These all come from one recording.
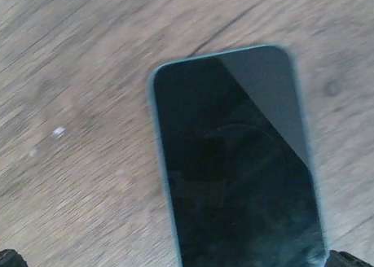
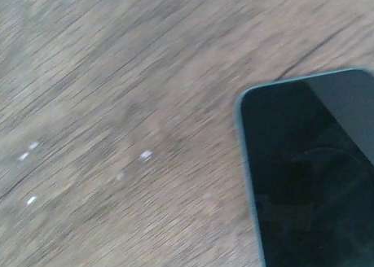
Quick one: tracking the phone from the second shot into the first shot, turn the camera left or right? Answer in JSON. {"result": "left"}
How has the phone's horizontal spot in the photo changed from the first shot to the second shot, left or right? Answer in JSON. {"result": "right"}
